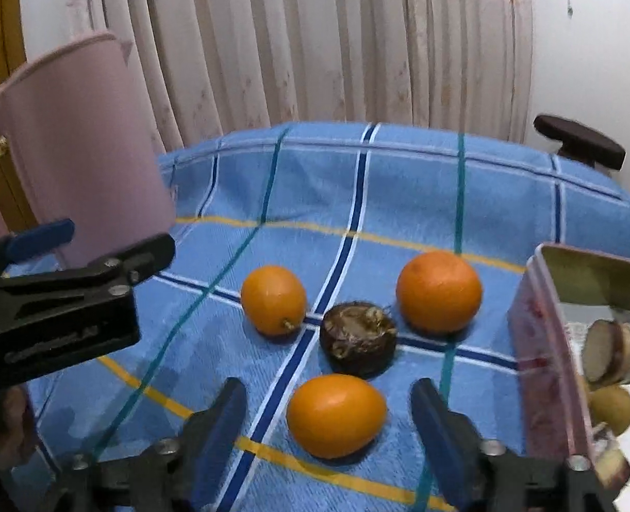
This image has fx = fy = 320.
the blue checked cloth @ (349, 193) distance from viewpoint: 24.5 centimetres
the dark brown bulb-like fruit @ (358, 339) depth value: 14.1 centimetres
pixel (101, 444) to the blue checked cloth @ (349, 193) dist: 24.1 centimetres
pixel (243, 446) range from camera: 12.1 centimetres
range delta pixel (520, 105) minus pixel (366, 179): 141.9 centimetres
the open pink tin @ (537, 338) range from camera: 11.8 centimetres
